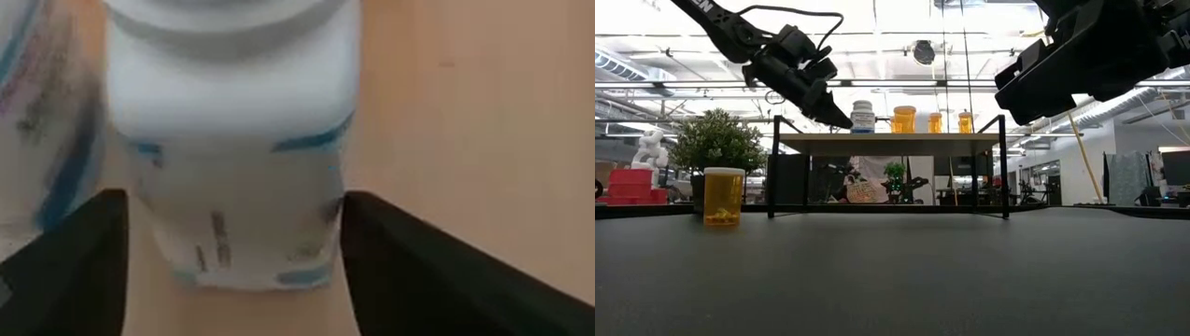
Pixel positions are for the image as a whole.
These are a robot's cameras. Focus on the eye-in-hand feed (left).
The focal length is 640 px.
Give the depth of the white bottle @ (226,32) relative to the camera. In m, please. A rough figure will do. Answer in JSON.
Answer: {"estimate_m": 0.07}
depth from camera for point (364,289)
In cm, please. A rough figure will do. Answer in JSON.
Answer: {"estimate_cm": 10}
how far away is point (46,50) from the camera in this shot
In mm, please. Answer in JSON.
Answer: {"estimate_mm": 110}
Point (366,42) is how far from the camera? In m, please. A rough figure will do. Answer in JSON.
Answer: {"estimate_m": 0.17}
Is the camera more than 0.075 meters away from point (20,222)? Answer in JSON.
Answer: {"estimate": true}
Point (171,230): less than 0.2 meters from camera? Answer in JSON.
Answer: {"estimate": true}
